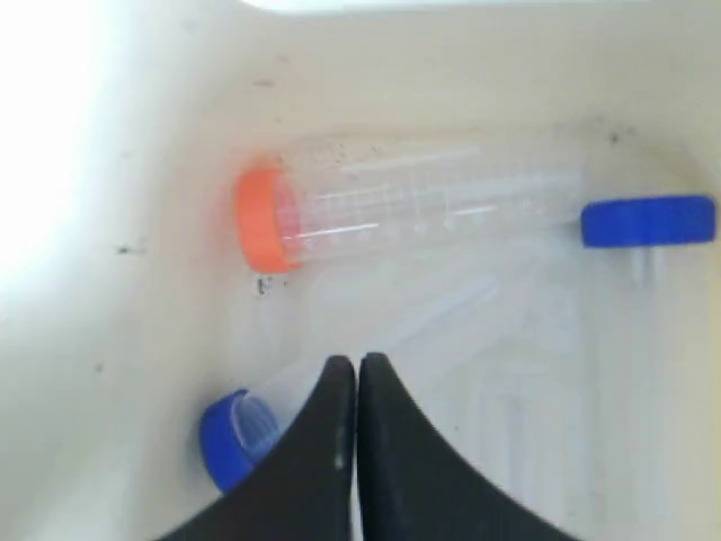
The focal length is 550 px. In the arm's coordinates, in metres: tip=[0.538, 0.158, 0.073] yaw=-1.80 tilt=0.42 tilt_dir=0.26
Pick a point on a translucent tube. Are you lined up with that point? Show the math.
Translucent tube: pixel (421, 200)
Going straight down, the gripper lands at: (397, 344)
Offset right in the picture ≈ 0.009 m
Offset up in the picture ≈ 0.049 m
Picture right, in the arm's axes = (cos(yaw), sin(yaw)) = (cos(-1.80), sin(-1.80)) = (-0.227, -0.974)
Picture up, in the arm's axes = (-sin(yaw), cos(yaw)) = (0.974, -0.227)
Move = offset right × picture right + offset up × picture up = 0.009 × (-0.227, -0.974) + 0.049 × (0.974, -0.227) = (0.046, -0.020) m
Target = tip + move = (0.538, 0.158) + (0.046, -0.020) = (0.584, 0.138) m
Distance to move = √(0.046² + (-0.020)²) = 0.050 m
Lined up (within 0.02 m)? 0.050 ≥ 0.02, so no
